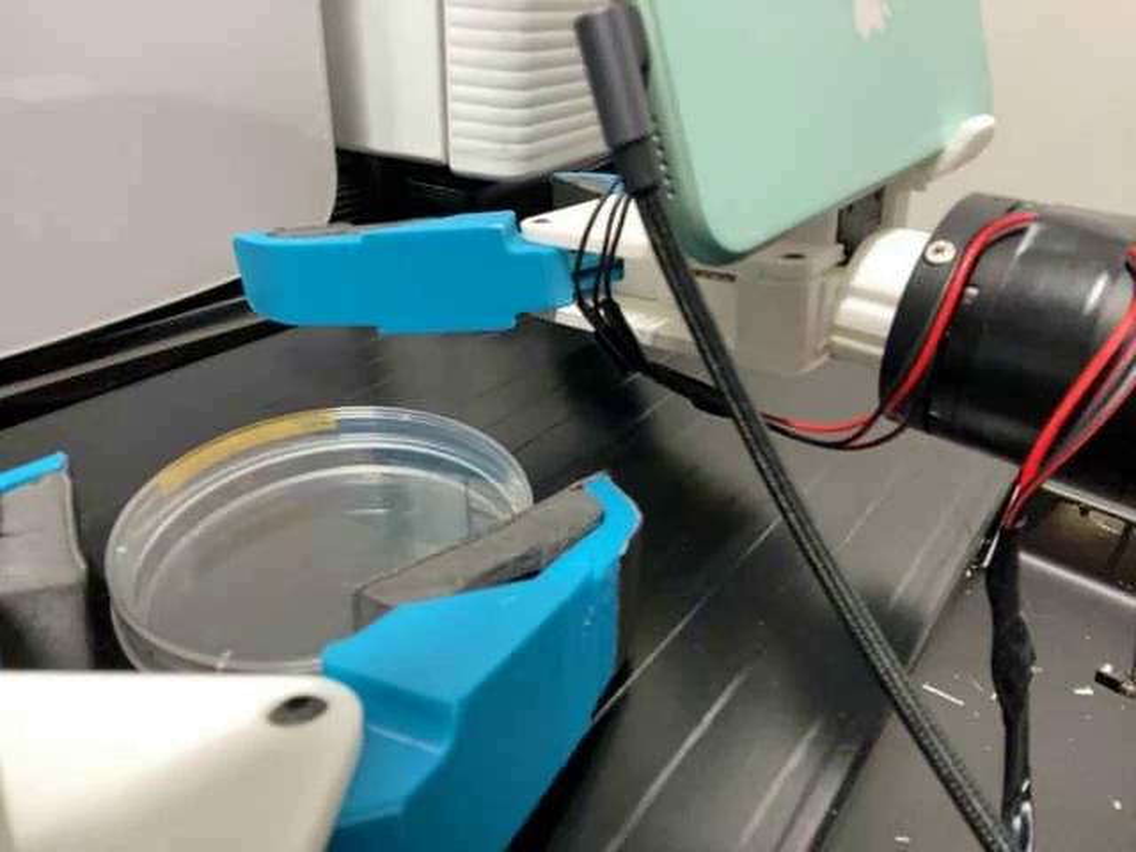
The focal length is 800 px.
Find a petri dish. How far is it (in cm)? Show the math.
Position in the image: (258, 560)
Edges: (122, 648), (444, 417)
Span in pixels = √((444 - 122)² + (648 - 417)²) = 396 px
Physical span ≈ 9.1 cm
Depth = focal length × physical span / span in pixels = 800 × 9.1 / 396 = 18.4 cm
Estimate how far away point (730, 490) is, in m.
0.22
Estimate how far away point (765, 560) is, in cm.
19.8
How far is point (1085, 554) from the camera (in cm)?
40.8
